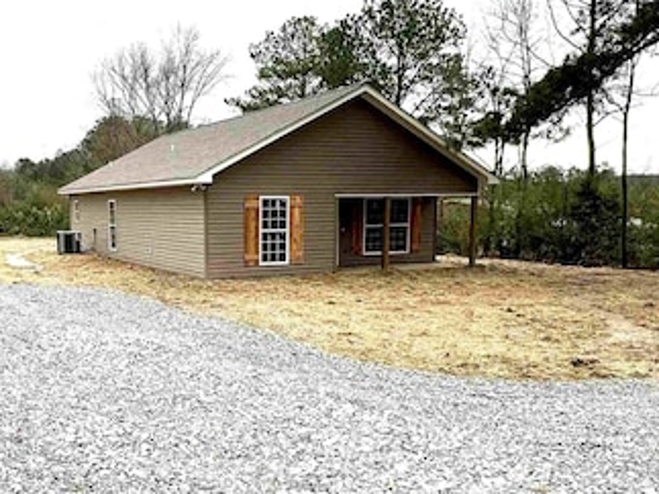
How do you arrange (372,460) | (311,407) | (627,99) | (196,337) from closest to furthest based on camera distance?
(372,460)
(311,407)
(196,337)
(627,99)

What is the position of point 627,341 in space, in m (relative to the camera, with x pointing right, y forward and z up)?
(3.69, 9.00, -1.24)

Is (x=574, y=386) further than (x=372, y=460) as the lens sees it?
Yes

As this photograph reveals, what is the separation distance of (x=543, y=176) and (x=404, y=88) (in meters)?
7.24

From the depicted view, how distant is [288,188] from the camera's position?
15.1m

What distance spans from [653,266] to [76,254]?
53.4ft

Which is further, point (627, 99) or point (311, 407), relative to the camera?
point (627, 99)

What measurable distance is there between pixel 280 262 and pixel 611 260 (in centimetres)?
963

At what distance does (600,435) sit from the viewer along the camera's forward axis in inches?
198

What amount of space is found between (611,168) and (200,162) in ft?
37.9

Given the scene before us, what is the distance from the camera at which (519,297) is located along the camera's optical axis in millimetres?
12938

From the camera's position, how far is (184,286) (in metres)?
13.0

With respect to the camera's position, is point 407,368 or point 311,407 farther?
point 407,368

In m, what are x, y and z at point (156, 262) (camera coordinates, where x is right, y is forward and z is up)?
(-4.42, 16.13, -0.38)

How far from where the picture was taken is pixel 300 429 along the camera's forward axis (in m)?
4.66

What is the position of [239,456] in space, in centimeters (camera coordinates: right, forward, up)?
(-58, 409, -134)

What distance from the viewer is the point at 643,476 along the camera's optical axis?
426 centimetres

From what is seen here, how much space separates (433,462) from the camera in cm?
423

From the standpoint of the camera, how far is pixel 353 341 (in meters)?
8.22

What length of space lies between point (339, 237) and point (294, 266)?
1.55m

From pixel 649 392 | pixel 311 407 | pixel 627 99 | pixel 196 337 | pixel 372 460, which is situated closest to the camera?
pixel 372 460

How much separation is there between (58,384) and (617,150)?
683 inches

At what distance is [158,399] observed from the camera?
5131 mm
